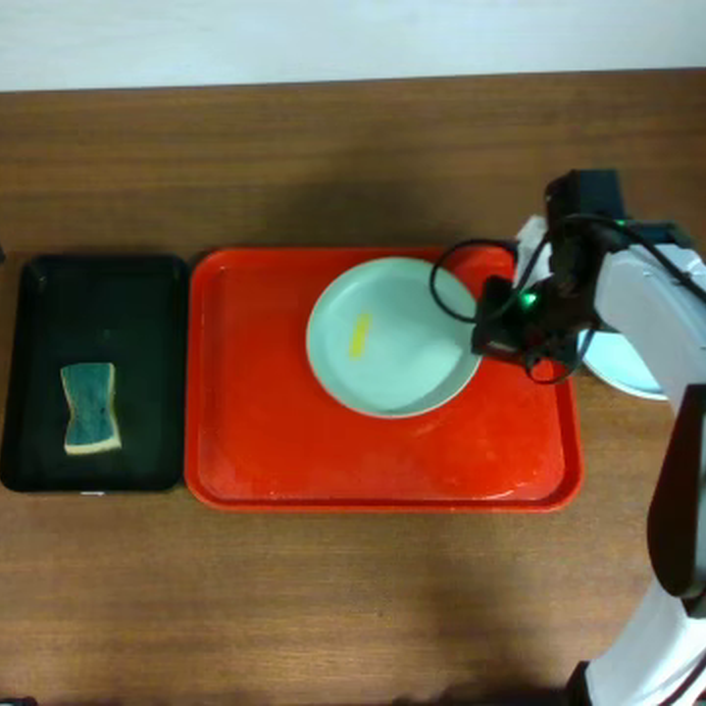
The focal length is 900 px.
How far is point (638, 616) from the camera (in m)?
0.616
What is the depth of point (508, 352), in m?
0.835
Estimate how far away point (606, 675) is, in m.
0.665
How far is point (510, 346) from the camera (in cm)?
82.6
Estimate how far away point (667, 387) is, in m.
0.575
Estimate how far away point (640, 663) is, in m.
0.614
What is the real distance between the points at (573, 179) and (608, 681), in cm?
40.1
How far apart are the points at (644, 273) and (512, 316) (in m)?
0.210
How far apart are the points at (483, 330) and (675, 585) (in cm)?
34.2
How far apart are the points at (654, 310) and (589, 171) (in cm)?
20.0
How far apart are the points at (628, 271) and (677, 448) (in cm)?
16.3
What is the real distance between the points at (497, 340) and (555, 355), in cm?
6.3
